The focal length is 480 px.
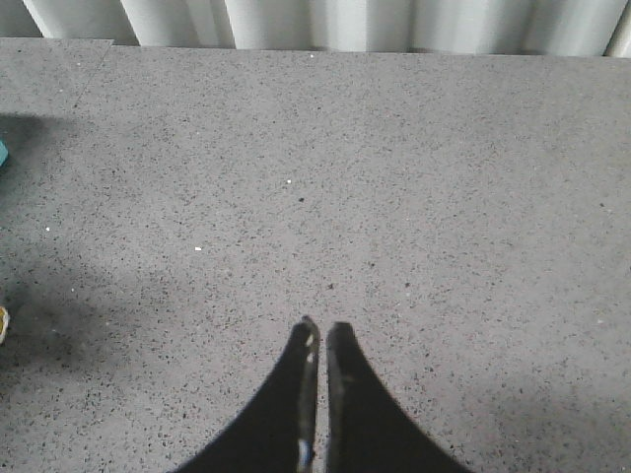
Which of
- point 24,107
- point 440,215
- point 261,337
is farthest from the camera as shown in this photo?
point 24,107

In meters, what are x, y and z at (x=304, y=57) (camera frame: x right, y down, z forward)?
(-0.017, -0.196, 0.562)

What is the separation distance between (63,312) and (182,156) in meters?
0.181

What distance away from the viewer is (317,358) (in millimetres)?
94

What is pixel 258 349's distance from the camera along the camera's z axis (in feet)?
1.186

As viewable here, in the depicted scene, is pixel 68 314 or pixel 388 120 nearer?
pixel 68 314

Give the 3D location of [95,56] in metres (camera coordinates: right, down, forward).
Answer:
(-0.271, -0.205, 0.590)

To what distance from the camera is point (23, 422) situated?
0.342 meters

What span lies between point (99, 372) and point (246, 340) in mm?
110

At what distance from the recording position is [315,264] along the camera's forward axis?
0.400 metres

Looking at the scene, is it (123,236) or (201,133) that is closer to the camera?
(123,236)

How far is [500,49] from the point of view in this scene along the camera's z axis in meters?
0.555

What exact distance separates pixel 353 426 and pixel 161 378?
12.47 inches

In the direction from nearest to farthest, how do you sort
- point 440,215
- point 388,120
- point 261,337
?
point 261,337, point 440,215, point 388,120

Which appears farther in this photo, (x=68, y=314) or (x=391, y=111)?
(x=391, y=111)

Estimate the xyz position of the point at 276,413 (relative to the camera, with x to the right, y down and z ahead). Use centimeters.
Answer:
(-0.7, 2.9, 7.5)

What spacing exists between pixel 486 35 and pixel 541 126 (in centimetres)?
13.5

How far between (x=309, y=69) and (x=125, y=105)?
0.678 ft

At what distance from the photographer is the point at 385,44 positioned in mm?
566

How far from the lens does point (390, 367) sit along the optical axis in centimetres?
34.7

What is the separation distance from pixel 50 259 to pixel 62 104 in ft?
0.690

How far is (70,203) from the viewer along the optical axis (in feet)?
1.499

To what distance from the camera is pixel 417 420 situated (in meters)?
0.325
